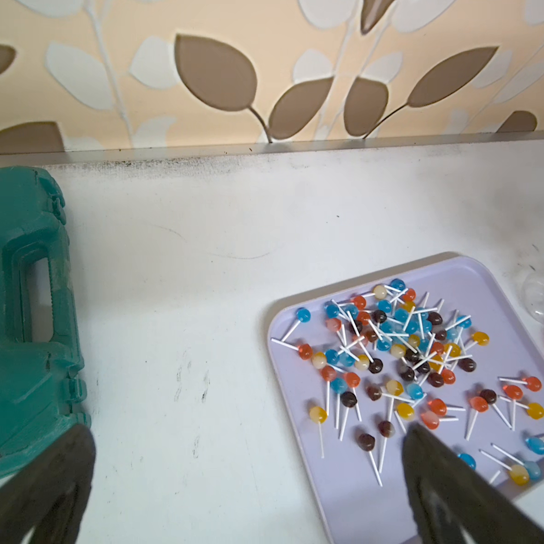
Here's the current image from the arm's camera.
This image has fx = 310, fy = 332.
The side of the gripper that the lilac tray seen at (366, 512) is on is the right.
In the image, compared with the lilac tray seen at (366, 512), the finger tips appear higher.
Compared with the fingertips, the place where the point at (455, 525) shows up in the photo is lower.
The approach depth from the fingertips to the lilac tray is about 8.9cm.
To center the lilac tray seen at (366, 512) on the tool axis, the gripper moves 10.3cm to the right and 21.7cm down.
